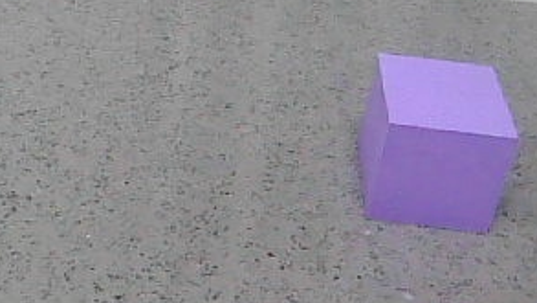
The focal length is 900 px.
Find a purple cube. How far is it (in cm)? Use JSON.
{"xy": [440, 140], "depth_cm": 41.6}
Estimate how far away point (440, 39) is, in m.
0.604
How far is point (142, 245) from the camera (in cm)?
41.3
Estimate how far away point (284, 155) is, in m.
0.480
